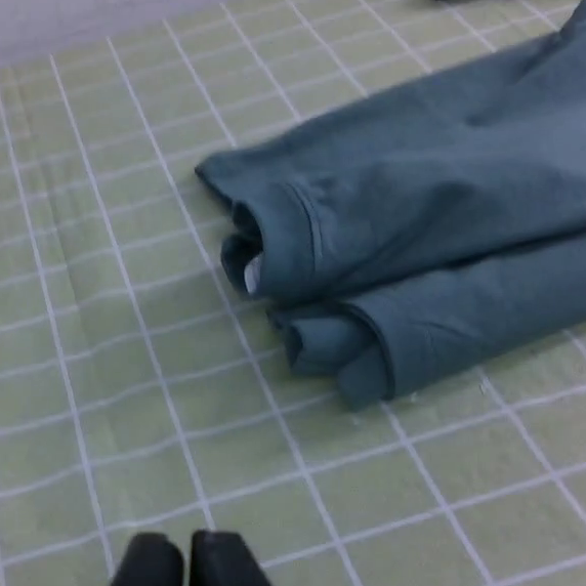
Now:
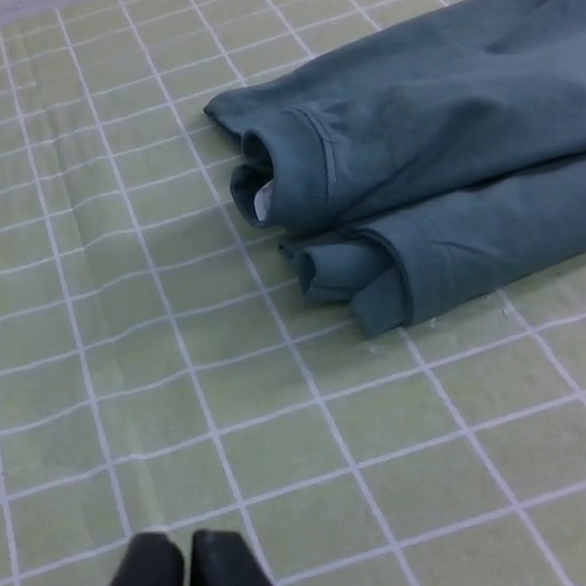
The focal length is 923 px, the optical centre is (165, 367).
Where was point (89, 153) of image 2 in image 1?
[83, 208]
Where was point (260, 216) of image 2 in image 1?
[250, 288]
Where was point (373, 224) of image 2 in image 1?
[357, 300]
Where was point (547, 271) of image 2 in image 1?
[523, 349]
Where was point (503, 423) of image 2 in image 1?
[480, 501]
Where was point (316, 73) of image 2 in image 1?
[304, 137]
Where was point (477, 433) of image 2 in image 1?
[456, 511]
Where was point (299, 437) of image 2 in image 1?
[285, 509]
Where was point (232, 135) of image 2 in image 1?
[221, 197]
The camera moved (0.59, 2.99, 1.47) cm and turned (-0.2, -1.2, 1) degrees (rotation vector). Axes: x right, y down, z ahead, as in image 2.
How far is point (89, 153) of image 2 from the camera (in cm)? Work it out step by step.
In image 1: (83, 208)
Lens distortion: small
Without the rotation = (83, 208) rotated by (0.2, 1.2, -1) degrees = (100, 206)
Disparity in y = 206 - 153 = 53 px
Pixels from centre = 206 - 367 = -161 px
Depth = (focal length * move down - pixels from centre * move ahead) / disparity = (923 * 2.99 - (-161) * 1.47) / 53 = (2759.77 - (-236.67)) / 53 = 2996.44 / 53 = 56.5 cm
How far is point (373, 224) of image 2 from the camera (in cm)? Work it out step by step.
In image 1: (357, 300)
Lens distortion: small
Without the rotation = (357, 300) rotated by (0.2, 1.2, -1) degrees = (376, 293)
Disparity in y = 293 - 224 = 69 px
Pixels from centre = 293 - 367 = -74 px
Depth = (focal length * move down - pixels from centre * move ahead) / disparity = (923 * 2.99 - (-74) * 1.47) / 69 = (2759.77 - (-108.78)) / 69 = 2868.55 / 69 = 41.6 cm
